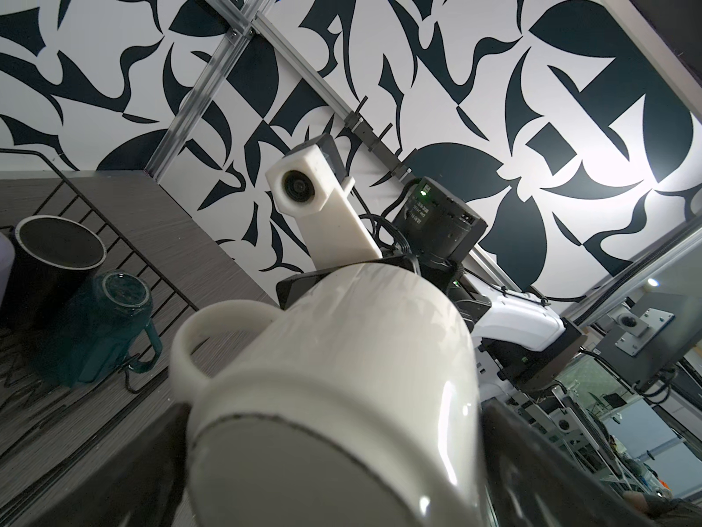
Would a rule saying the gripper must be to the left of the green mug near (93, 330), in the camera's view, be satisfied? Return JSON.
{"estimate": "no"}
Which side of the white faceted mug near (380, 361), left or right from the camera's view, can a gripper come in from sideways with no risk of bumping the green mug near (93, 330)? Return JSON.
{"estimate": "right"}
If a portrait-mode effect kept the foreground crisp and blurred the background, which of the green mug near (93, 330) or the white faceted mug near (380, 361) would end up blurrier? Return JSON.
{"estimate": "the green mug"}
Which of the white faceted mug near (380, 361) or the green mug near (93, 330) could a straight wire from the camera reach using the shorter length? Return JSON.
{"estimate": "the white faceted mug"}
